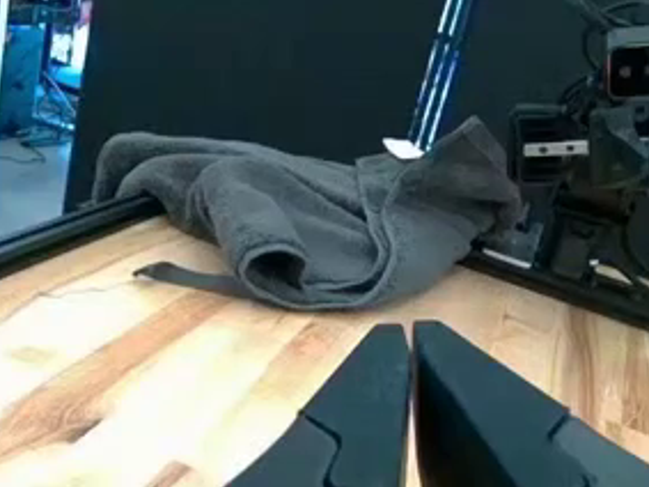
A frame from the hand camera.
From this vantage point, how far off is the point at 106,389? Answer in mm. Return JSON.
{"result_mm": 412}
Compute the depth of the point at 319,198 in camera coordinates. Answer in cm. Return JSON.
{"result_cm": 71.2}
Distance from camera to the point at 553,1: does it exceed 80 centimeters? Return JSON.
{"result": true}
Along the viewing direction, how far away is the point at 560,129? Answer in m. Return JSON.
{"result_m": 0.585}
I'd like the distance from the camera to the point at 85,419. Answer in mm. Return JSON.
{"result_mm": 383}
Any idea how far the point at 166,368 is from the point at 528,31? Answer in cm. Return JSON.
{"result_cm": 113.1}
